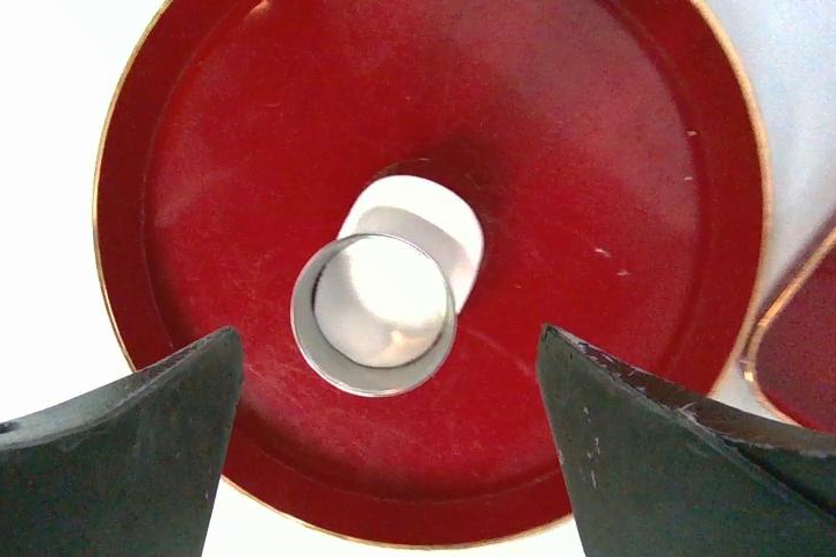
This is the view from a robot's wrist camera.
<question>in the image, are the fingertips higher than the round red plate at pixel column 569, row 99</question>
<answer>no</answer>
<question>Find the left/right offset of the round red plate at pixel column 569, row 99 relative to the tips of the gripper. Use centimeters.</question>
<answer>9 cm to the right</answer>
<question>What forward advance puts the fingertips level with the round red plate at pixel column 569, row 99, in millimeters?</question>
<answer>135 mm</answer>
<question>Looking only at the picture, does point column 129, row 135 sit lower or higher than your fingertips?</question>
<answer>higher</answer>
